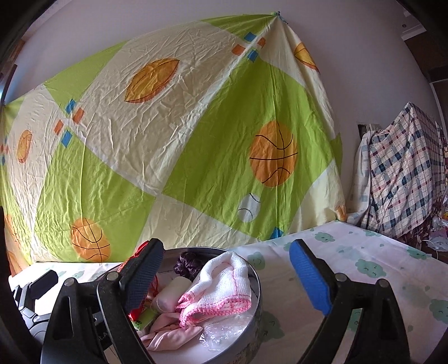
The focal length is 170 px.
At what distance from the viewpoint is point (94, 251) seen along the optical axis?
367mm

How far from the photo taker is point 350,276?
0.680 ft

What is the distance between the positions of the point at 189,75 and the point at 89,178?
0.357m

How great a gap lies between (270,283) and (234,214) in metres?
0.199

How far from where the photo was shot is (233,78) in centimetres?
36.0

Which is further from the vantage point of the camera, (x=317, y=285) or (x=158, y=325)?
(x=158, y=325)

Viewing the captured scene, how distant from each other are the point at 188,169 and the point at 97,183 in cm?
23.7

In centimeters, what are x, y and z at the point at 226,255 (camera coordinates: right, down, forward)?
(0.1, 8.8, 23.0)

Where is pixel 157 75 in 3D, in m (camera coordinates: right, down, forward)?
(-0.173, -0.293, 0.333)

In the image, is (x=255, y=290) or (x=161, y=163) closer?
(x=255, y=290)

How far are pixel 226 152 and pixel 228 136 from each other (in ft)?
0.137

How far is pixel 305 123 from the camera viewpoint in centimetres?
40.1

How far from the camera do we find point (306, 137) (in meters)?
0.408

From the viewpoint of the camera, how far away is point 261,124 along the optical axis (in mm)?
402

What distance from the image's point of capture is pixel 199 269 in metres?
0.285

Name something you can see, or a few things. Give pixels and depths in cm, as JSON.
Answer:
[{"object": "white cloth", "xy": [221, 283], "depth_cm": 18.8}, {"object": "tin", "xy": [258, 310], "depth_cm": 13.9}]

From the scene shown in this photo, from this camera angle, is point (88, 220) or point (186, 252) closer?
point (186, 252)

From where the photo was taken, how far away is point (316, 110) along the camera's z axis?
387 mm
